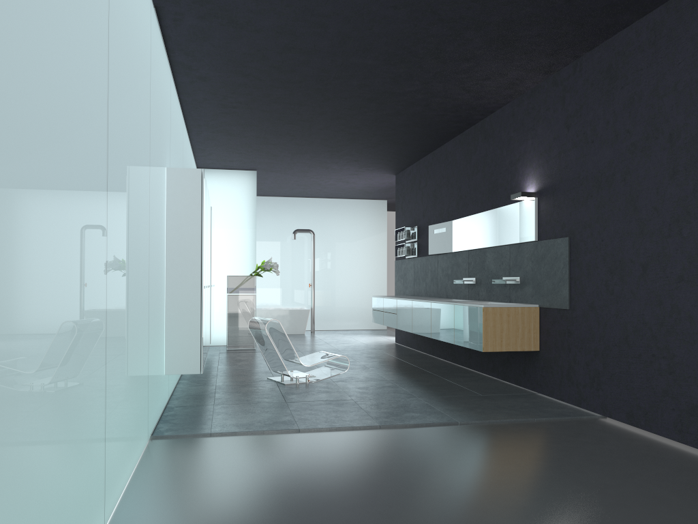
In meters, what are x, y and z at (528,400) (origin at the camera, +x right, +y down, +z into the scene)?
(2.07, 1.44, 6.97)

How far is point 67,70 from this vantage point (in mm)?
2481

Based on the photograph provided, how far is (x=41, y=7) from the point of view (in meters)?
2.13

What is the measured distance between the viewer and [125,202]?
12.8 ft

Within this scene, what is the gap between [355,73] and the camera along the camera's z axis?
7051mm

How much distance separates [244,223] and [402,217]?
3422 mm

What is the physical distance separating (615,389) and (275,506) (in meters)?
3.80

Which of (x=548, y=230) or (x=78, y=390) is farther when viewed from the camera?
(x=548, y=230)

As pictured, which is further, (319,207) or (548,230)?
(319,207)

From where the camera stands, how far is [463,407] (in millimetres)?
6529

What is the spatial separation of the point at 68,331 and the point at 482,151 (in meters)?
7.53

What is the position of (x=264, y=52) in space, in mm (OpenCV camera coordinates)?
(-894, -2365, 6415)

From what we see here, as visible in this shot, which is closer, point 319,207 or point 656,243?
point 656,243

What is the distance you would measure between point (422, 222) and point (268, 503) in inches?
341

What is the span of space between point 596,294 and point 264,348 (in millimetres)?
4272

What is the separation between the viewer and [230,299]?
12.2 metres

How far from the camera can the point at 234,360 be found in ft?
34.4

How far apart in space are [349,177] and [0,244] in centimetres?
1246

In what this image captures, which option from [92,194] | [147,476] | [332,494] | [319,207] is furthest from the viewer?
[319,207]

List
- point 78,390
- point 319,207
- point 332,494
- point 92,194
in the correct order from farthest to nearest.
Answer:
point 319,207, point 332,494, point 92,194, point 78,390

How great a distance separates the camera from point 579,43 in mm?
6157

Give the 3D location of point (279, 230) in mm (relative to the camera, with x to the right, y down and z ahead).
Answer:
(-1963, -1242, 16983)

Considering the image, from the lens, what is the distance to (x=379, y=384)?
802 cm
